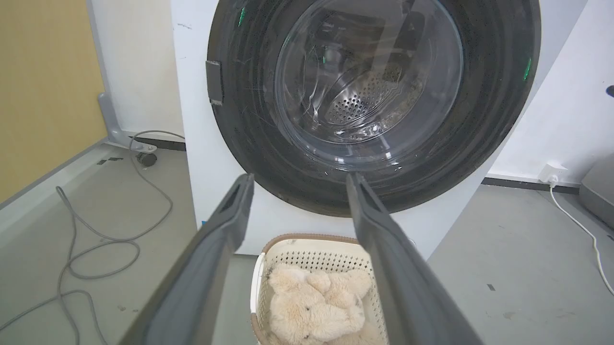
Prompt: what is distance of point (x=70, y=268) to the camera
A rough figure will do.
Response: 0.55 m

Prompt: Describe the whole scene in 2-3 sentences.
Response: A white front-loader with a big round dark-rimmed door fills the upper middle of the view, and a light woven-look basket with a fluffy cream item sits below it. Two dark gripper fingers reach in from the bottom edge. A grey cable loops across the floor on the left, and a white cord is plugged in by the wall on the right.

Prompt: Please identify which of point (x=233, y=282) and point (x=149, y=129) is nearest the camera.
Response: Point (x=233, y=282)

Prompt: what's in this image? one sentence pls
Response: A gripper's two fingers point toward a front-loading washing machine, with a basket holding something fluffy and cream-colored in front of it.

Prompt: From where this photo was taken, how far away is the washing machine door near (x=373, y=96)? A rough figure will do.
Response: 0.45 m

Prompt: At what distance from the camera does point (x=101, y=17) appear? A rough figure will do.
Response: 0.77 m

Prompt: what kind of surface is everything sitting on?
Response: a smooth grey floor

